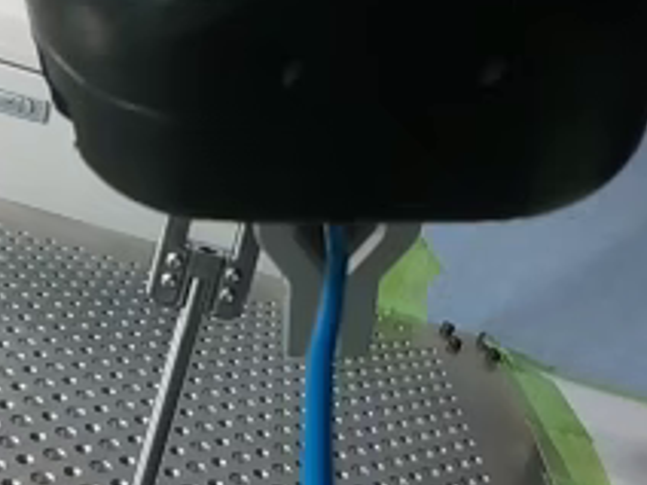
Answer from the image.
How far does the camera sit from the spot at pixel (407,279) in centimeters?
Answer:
74.0
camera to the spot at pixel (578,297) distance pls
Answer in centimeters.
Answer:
95.0
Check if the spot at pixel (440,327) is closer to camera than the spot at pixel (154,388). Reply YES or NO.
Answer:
NO.
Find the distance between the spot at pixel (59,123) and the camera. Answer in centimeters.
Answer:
111.9
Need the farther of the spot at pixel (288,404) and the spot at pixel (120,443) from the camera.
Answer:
spot at pixel (288,404)
